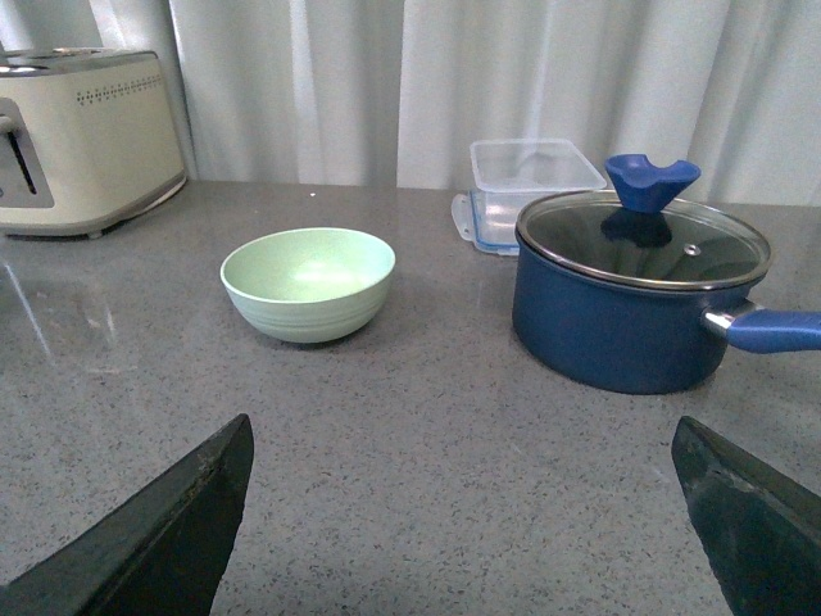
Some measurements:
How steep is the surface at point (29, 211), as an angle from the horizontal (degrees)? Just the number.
87
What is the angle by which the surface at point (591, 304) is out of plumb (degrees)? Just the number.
7
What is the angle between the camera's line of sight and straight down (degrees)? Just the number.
60
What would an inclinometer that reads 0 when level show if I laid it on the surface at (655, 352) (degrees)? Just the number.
84
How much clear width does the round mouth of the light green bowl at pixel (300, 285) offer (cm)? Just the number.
12
